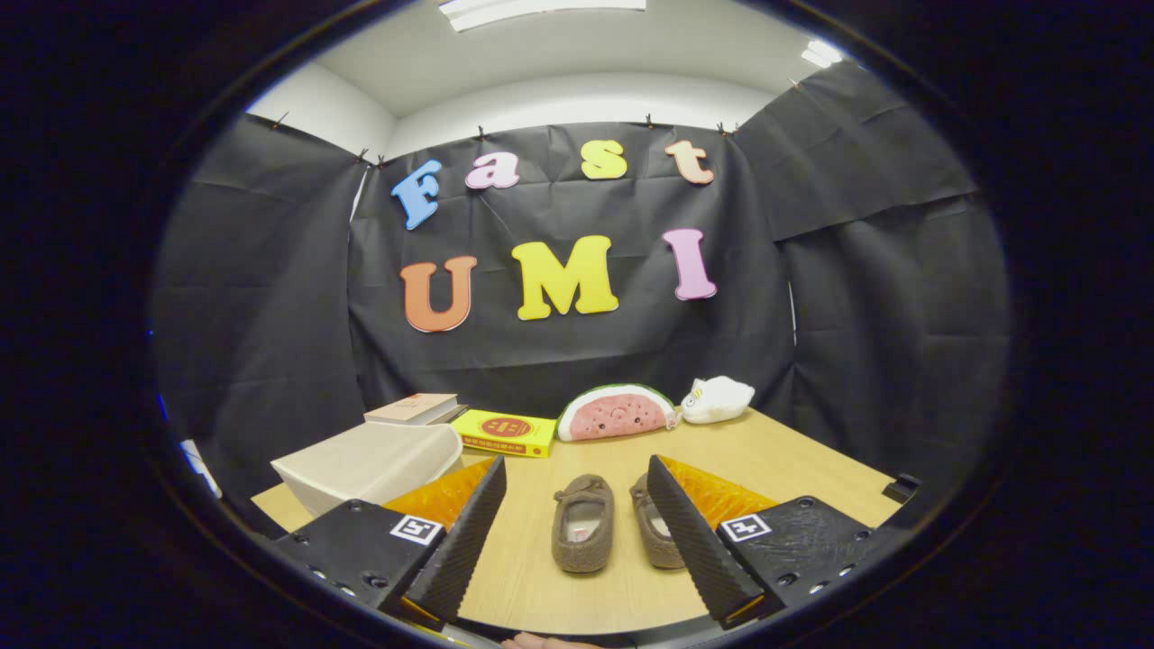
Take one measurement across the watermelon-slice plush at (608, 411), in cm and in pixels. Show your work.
Actual size ≈ 28.5 cm
Edges: (559, 417), (672, 405)
Size in pixels = √((672 − 559)² + (417 − 405)²) = 114 px
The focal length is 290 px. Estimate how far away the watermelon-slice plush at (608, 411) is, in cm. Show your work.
Distance = focal length × actual size / size in pixels = 290 × 28.5 / 114 = 72.5 cm
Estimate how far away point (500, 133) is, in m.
1.051
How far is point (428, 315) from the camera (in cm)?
101.0
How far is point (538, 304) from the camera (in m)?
1.028
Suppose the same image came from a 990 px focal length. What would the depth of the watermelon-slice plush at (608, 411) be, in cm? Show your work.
Distance = focal length × actual size / size in pixels = 990 × 28.5 / 114 = 247.5 cm
